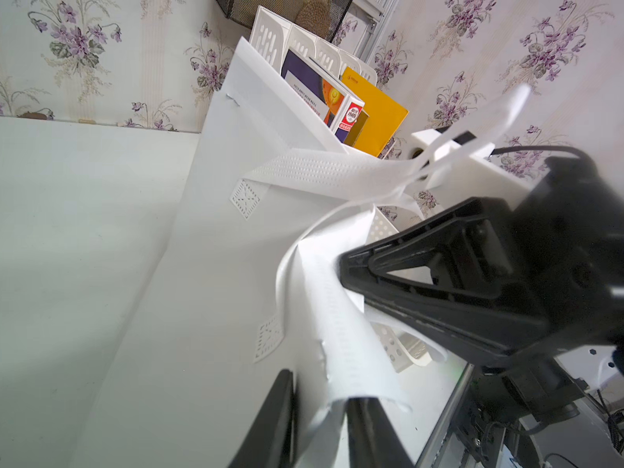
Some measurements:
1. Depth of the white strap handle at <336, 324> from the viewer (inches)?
3.5 inches
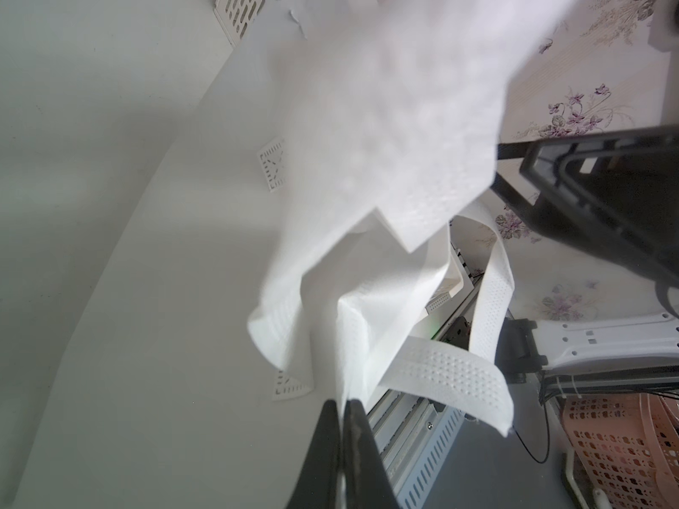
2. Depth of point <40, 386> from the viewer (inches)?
8.5 inches
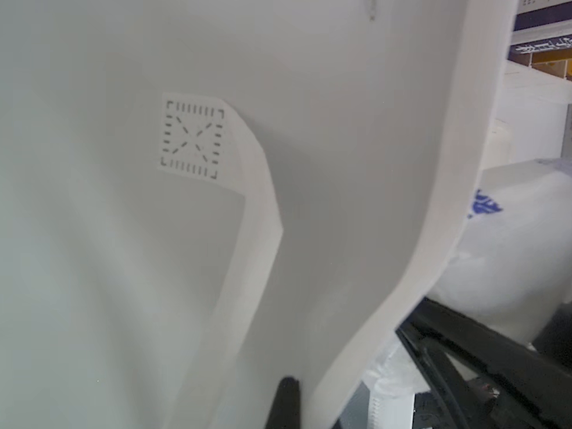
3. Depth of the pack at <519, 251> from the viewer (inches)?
4.6 inches
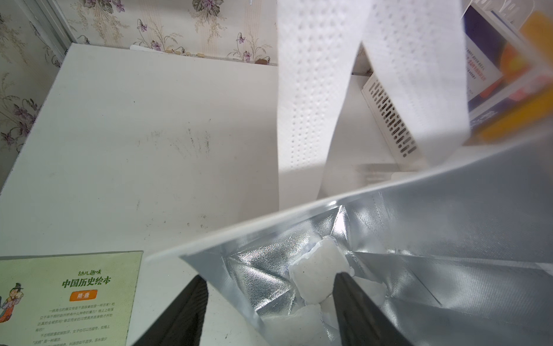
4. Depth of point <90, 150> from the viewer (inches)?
13.7 inches
